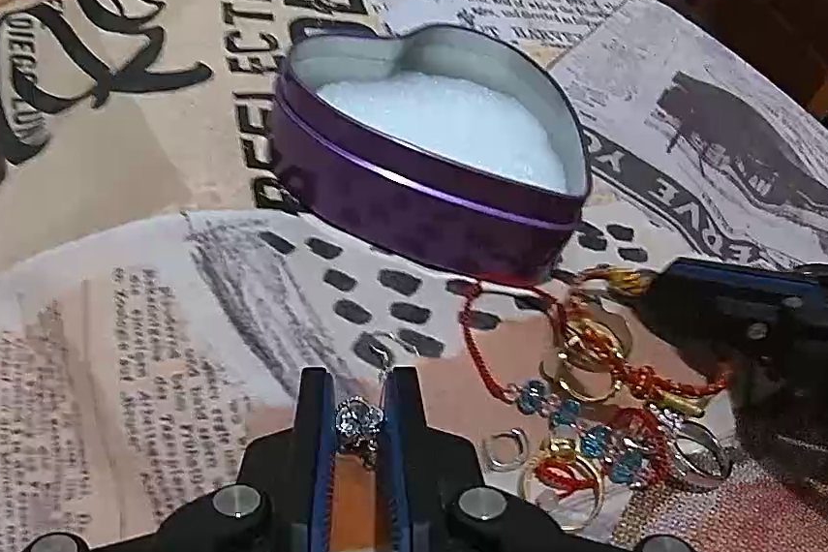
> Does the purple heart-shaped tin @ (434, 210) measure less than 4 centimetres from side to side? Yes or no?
no
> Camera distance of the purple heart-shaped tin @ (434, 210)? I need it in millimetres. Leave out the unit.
160
